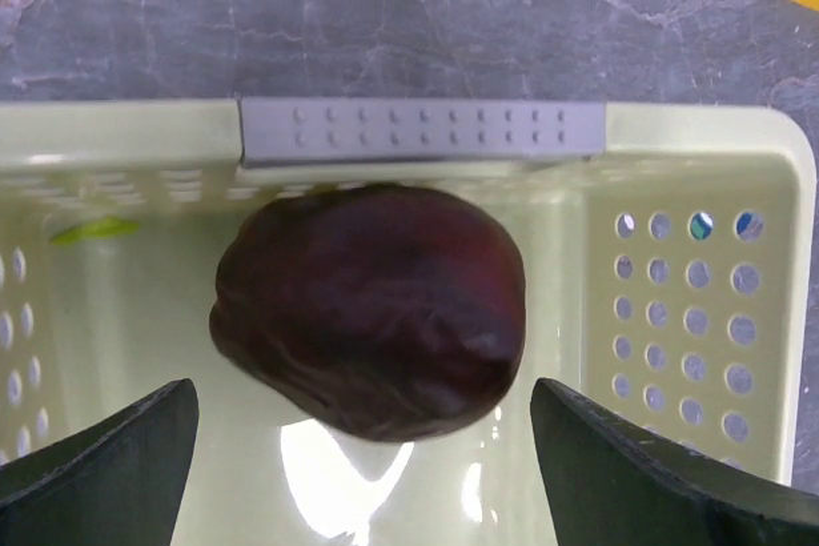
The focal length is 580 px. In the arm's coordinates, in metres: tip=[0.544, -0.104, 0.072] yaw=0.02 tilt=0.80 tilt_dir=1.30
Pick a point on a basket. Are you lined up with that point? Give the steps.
Basket: at (37, 123)
Spot straight below the gripper: (364, 392)
Error right in the picture ≈ -0.064 m
Error up in the picture ≈ 0.058 m
Picture right, in the arm's axes = (cos(yaw), sin(yaw)) = (cos(0.02), sin(0.02)) = (1.000, 0.020)
Picture up, in the arm's axes = (-sin(yaw), cos(yaw)) = (-0.020, 1.000)
Move = error right * picture right + error up * picture up = -0.064 * (1.000, 0.020) + 0.058 * (-0.020, 1.000) = (-0.065, 0.057) m
Target = tip + move = (0.544, -0.104) + (-0.065, 0.057) = (0.479, -0.047) m
Distance to move = sqrt((-0.065)^2 + 0.057^2) = 0.086 m
Lined up (within 0.02 m)? 0.086 >= 0.02, so no
